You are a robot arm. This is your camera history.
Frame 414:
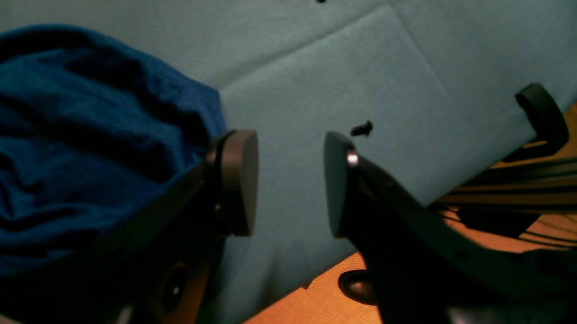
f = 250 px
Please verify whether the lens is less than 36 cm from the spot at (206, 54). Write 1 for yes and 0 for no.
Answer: 1
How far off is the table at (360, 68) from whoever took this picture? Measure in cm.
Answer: About 21 cm
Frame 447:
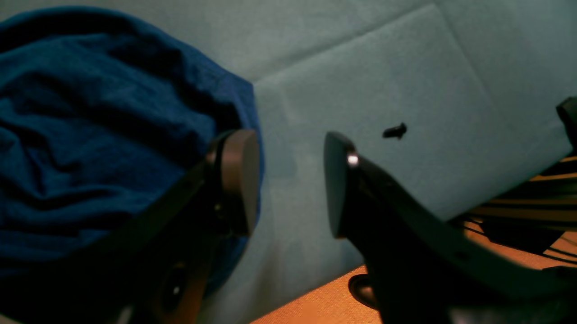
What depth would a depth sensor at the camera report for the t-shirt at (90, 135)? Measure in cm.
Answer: About 18 cm
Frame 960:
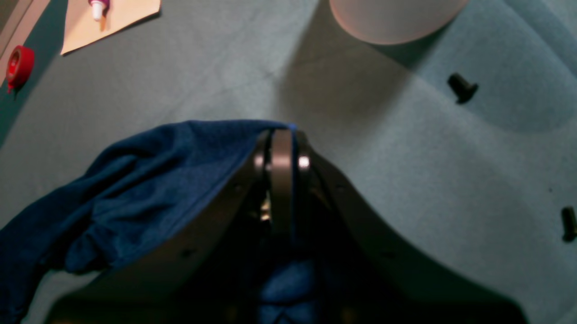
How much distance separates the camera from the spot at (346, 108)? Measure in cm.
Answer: About 15 cm
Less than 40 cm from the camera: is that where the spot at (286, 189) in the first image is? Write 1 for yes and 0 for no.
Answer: 1
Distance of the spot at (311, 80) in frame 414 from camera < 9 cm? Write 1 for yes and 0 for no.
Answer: 0
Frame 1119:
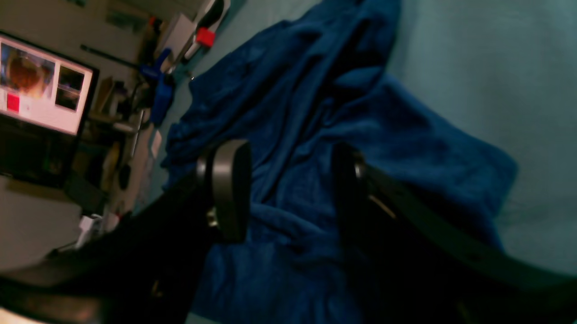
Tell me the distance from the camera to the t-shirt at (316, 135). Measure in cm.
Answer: About 22 cm
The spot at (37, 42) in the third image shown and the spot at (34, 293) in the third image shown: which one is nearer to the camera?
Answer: The spot at (34, 293) in the third image shown
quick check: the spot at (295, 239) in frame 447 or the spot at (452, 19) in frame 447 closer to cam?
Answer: The spot at (295, 239) in frame 447
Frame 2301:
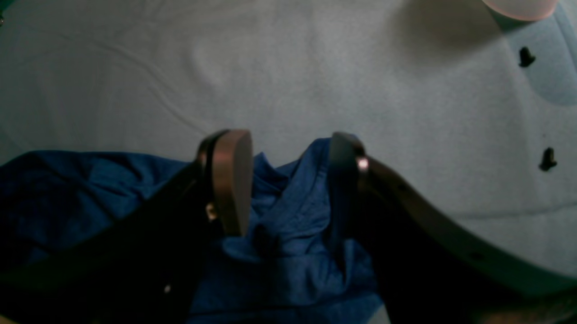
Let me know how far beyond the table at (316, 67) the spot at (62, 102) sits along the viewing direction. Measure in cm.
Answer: About 4 cm
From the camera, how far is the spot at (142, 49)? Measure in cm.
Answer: About 26 cm
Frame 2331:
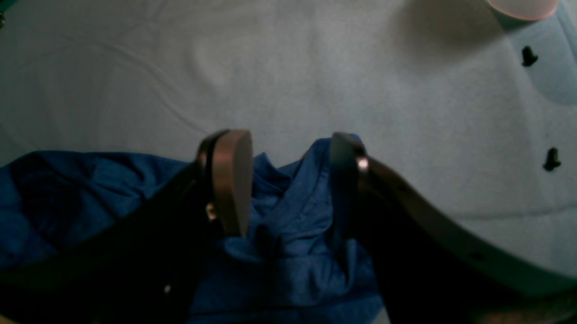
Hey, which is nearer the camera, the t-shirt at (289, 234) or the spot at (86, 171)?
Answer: The t-shirt at (289, 234)
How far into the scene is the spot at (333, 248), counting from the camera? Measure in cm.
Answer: About 18 cm
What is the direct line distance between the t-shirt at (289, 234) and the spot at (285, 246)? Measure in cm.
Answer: About 1 cm
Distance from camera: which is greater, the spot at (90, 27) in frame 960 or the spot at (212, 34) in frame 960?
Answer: The spot at (90, 27) in frame 960
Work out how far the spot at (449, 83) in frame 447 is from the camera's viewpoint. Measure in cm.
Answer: About 21 cm
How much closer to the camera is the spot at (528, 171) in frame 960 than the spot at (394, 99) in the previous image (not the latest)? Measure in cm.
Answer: 9 cm
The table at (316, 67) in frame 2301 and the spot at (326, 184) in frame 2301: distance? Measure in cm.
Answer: About 11 cm
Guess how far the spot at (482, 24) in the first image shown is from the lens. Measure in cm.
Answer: About 24 cm
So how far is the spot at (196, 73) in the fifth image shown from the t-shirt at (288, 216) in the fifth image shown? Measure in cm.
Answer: About 17 cm
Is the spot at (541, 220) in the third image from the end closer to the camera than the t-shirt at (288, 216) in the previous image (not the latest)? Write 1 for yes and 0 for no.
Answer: 1
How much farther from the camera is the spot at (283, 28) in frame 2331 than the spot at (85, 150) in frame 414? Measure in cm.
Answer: 6 cm
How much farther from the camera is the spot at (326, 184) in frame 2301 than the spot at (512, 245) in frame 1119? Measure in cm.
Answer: 8 cm
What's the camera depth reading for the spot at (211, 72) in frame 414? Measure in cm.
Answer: About 20 cm
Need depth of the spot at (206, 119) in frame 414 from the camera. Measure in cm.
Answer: About 17 cm
